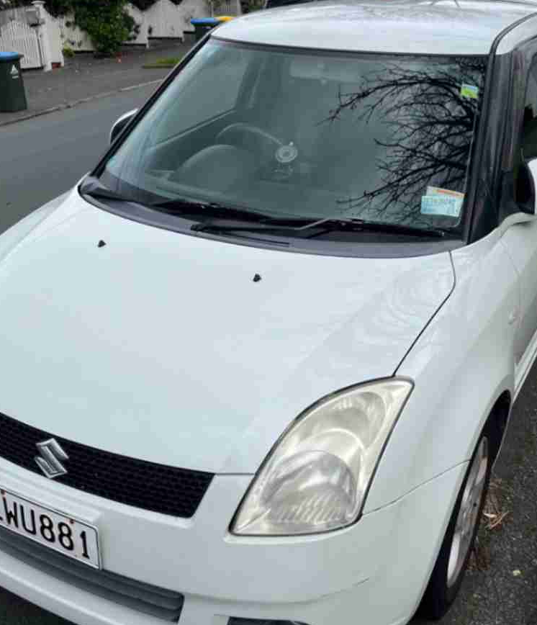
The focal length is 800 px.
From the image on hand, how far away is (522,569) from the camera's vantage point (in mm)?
2893

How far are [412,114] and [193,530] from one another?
5.81 ft

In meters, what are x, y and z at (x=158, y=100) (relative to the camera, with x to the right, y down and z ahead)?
(-0.50, -0.97, 3.63)

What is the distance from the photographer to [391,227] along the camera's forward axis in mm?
2760

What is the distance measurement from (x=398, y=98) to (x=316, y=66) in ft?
1.33

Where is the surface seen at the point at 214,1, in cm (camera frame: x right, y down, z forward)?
(-198, -1146, 2924)

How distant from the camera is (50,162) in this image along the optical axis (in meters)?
9.20

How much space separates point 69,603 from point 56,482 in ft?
1.09

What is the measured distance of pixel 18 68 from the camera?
1316 centimetres

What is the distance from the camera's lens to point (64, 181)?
322 inches

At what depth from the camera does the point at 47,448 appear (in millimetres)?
2129

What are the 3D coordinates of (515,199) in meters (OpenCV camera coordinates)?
(0.91, -0.42, 2.95)

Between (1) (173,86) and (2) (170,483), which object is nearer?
(2) (170,483)

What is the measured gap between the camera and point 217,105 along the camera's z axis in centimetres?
357

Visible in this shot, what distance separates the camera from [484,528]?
10.1 feet

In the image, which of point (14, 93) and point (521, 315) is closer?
point (521, 315)

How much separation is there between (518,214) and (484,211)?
0.73ft

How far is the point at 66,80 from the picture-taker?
17150 mm

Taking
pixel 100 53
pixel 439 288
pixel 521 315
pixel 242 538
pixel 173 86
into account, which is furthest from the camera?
pixel 100 53

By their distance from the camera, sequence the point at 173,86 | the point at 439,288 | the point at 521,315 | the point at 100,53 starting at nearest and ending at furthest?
the point at 439,288
the point at 521,315
the point at 173,86
the point at 100,53

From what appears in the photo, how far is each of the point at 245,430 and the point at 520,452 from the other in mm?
1974

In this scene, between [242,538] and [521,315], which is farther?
[521,315]

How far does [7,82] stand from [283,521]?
12.6m
